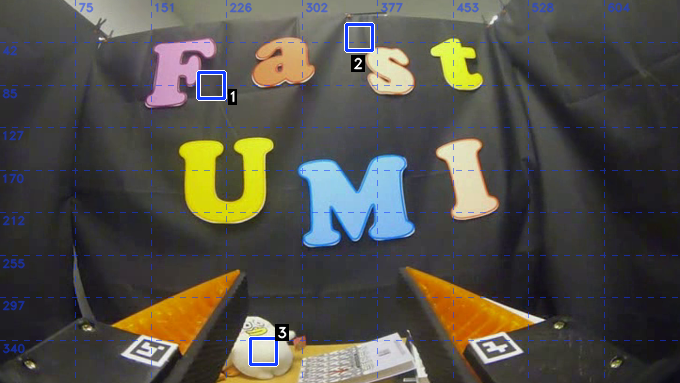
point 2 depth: 41.1in
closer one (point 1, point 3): point 3
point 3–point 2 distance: 47.2in
